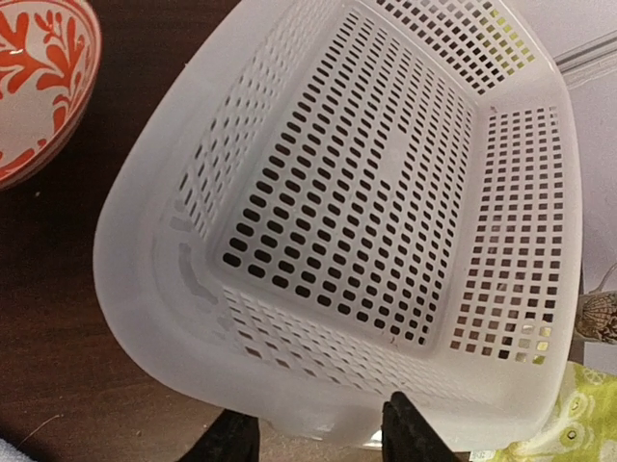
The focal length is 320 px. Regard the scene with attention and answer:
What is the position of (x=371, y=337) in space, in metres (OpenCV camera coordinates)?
(0.037, 0.066, 0.212)

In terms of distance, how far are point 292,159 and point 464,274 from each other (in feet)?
0.55

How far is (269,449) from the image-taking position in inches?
7.04

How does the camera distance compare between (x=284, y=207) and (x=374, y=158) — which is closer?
(x=284, y=207)

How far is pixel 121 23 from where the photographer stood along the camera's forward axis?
16.1 cm

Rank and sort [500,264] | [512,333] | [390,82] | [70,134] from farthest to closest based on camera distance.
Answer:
[390,82]
[500,264]
[512,333]
[70,134]

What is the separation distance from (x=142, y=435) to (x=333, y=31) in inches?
12.56

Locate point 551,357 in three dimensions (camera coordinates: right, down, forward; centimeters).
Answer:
(16.0, 8.0, 17.1)

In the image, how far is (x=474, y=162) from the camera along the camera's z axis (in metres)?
0.29

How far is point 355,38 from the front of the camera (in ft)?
0.79

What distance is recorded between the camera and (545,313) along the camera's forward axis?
0.19 meters

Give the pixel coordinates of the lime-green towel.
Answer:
[578, 423]

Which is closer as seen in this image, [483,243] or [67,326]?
[67,326]

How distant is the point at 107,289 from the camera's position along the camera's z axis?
65 millimetres

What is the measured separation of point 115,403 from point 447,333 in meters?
0.24

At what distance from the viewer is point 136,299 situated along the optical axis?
0.223 feet

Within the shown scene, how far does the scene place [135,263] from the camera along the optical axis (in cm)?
6.9

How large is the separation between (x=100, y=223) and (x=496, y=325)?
245 millimetres
